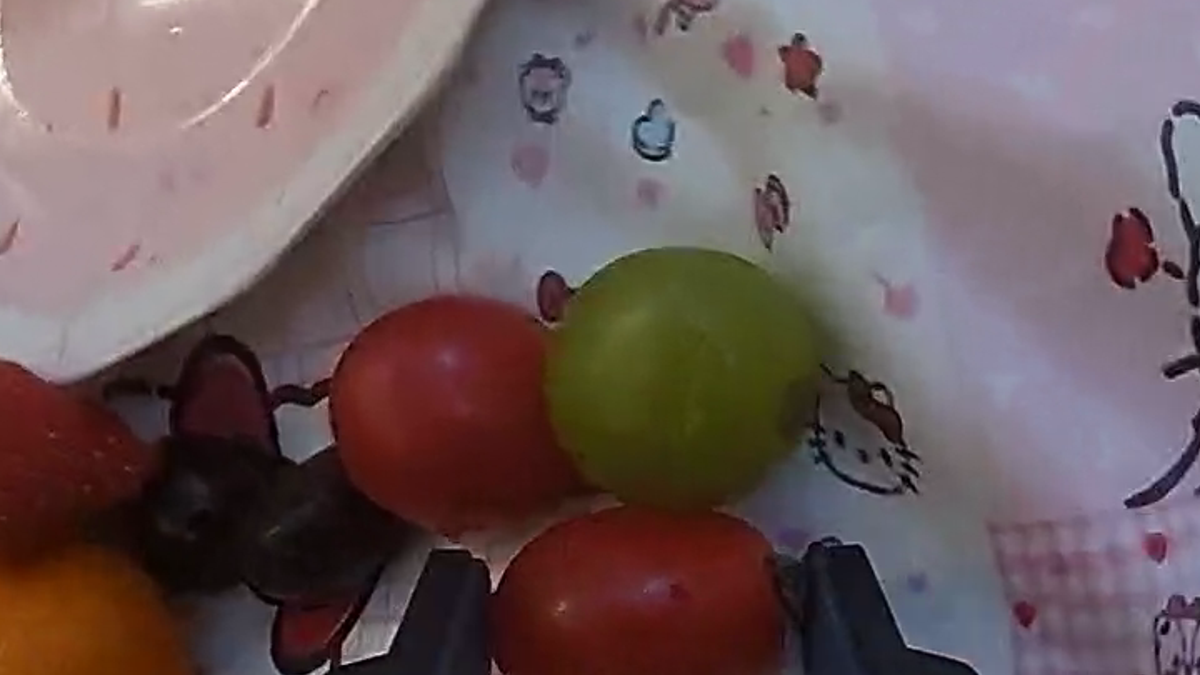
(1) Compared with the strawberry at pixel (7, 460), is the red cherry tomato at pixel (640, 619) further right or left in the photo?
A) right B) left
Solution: A
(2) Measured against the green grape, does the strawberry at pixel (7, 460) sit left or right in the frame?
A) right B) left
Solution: B
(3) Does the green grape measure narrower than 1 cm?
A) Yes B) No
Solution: B
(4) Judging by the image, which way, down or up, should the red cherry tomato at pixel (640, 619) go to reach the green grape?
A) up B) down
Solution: A
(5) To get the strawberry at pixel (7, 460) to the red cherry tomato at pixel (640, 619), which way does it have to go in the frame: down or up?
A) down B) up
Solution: A
